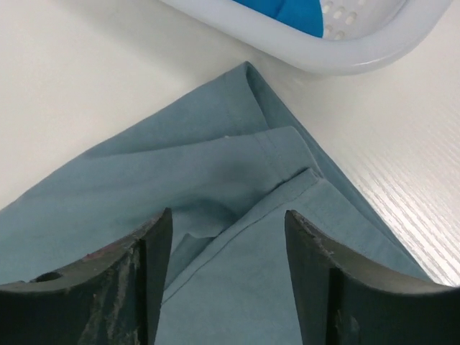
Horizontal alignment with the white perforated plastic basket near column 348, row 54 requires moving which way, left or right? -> Right
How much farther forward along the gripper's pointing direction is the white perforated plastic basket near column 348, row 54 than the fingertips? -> 2.9cm
